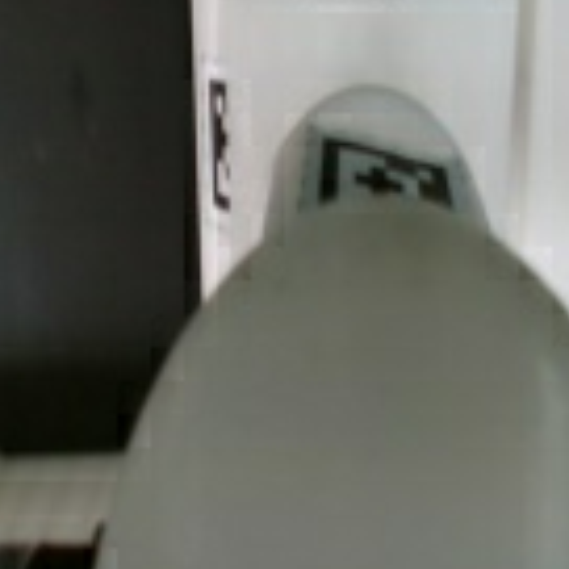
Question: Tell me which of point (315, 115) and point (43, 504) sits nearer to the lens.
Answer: Point (315, 115)

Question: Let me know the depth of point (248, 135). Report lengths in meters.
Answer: 0.13 m

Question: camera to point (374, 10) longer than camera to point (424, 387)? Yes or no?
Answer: Yes

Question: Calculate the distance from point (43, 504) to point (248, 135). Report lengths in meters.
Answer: 0.11 m

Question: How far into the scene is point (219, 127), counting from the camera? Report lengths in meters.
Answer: 0.17 m

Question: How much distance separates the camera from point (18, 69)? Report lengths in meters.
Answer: 0.19 m

